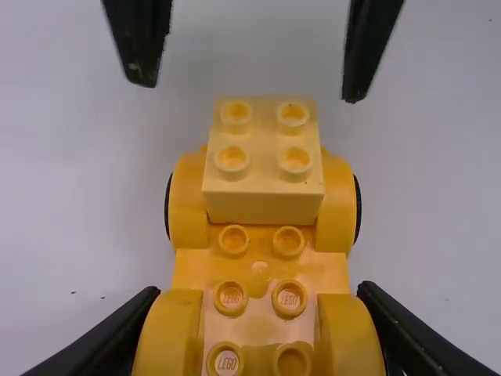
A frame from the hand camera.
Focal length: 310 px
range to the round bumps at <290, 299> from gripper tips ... 1.4 centimeters
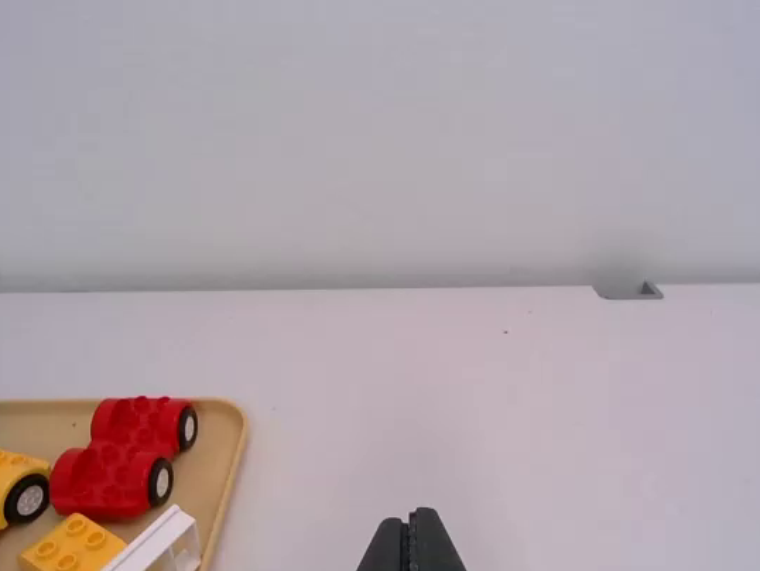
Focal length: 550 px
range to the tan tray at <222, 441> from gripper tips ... 30.2 centimeters
